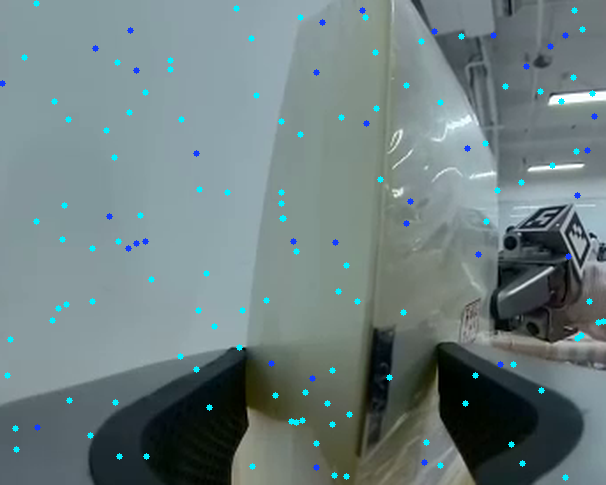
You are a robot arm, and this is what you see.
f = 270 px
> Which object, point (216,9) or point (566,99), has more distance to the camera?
Point (566,99).
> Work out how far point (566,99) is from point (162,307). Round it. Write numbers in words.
Four hundred twenty-two centimetres.
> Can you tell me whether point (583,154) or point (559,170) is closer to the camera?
Point (583,154).
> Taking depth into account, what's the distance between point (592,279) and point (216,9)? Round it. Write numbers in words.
Eighty-eight centimetres.
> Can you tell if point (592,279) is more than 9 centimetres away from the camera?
Yes.
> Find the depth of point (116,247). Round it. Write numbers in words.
Forty-three centimetres.
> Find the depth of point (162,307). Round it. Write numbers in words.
Fifty centimetres.
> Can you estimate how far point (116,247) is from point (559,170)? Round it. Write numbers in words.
Seven hundred fifty-three centimetres.
